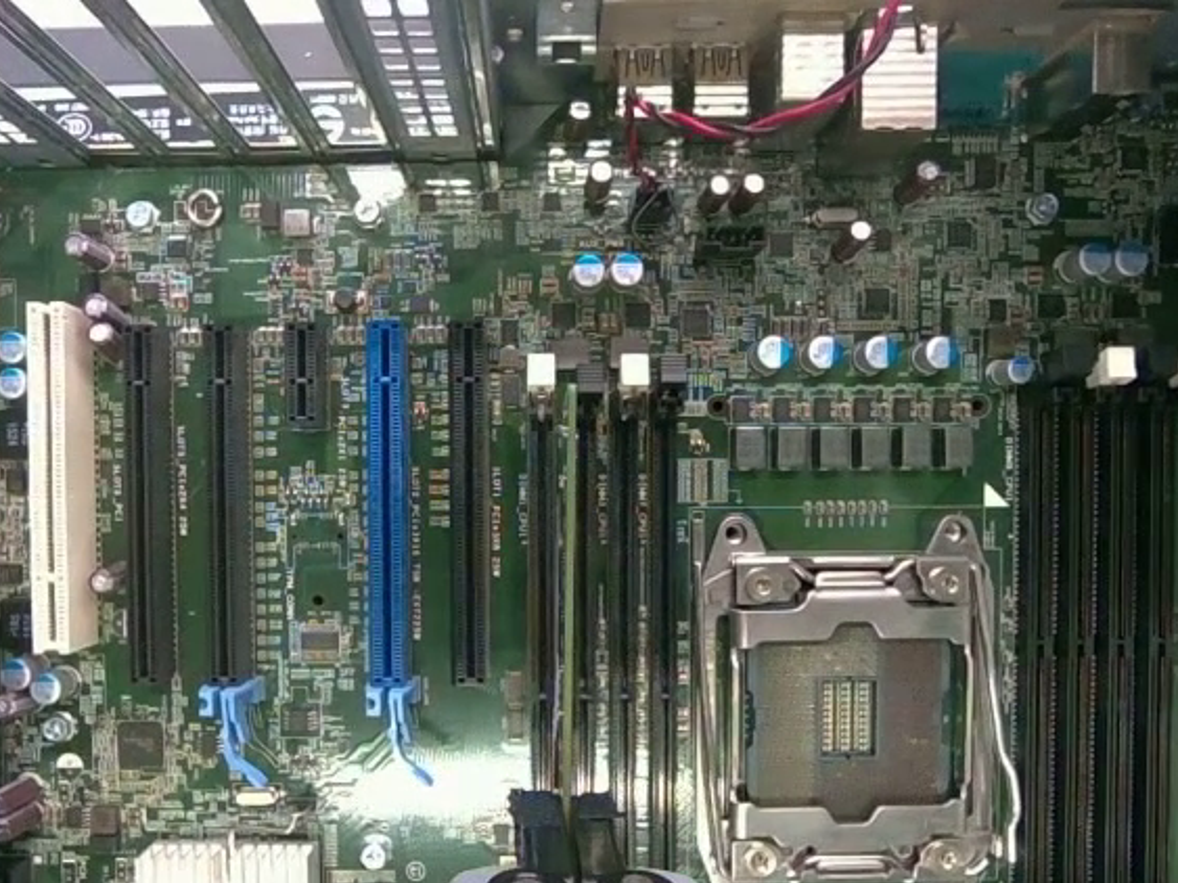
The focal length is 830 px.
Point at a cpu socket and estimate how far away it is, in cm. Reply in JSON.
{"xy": [848, 706], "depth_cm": 21.1}
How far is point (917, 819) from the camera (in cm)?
20.9
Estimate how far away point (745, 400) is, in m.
0.211
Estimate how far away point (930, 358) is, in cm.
20.3
